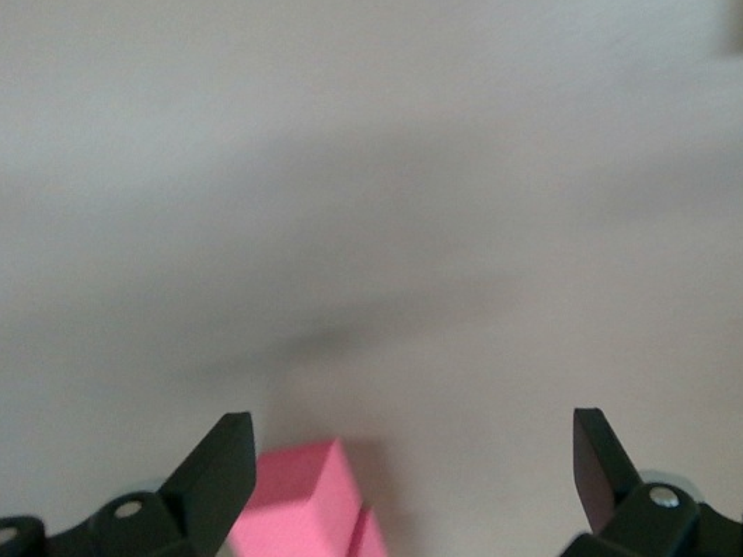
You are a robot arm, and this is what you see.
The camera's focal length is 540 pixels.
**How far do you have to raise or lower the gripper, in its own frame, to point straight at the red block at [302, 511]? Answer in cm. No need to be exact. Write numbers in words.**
down by fourteen centimetres

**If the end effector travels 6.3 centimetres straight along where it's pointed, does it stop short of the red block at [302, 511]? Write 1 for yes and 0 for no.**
1

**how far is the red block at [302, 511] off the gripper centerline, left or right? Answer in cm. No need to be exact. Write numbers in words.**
left by eight centimetres

